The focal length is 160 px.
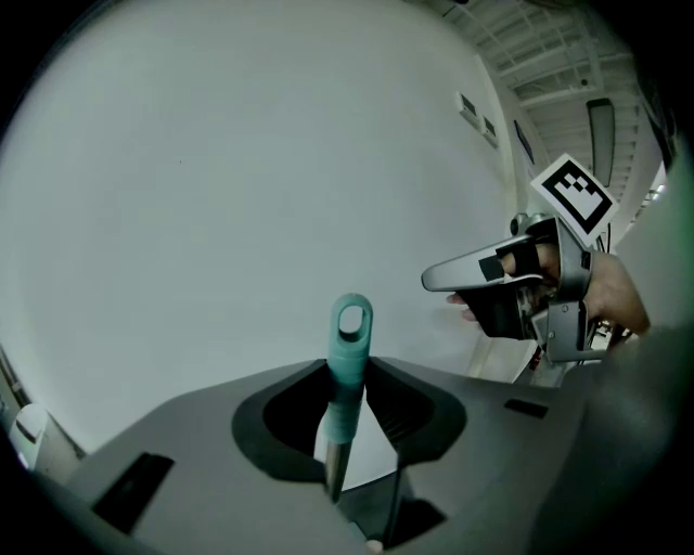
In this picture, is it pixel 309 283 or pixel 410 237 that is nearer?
pixel 309 283

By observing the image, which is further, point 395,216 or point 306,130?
point 395,216

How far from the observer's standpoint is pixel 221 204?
0.150 metres

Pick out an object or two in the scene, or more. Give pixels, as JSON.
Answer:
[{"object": "mop", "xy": [350, 334]}]

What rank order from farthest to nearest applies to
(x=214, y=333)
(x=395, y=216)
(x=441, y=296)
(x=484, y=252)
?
(x=441, y=296), (x=395, y=216), (x=214, y=333), (x=484, y=252)

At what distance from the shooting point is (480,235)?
332mm

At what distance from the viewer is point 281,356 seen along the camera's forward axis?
7.92 inches

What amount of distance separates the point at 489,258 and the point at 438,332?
0.873ft

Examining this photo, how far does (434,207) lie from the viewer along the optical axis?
26.1 cm

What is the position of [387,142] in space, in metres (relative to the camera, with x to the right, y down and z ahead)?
(0.063, -0.212, 0.210)

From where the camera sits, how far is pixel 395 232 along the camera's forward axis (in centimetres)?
23.8

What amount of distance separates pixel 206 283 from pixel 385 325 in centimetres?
25.8

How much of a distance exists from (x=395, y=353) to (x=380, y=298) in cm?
11.9

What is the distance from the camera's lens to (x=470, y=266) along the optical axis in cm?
12.0

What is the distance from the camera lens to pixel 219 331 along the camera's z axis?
0.168 metres

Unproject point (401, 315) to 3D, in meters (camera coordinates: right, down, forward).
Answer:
(0.093, 0.066, 0.268)

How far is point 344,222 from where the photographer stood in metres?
0.207

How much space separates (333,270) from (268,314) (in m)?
0.100
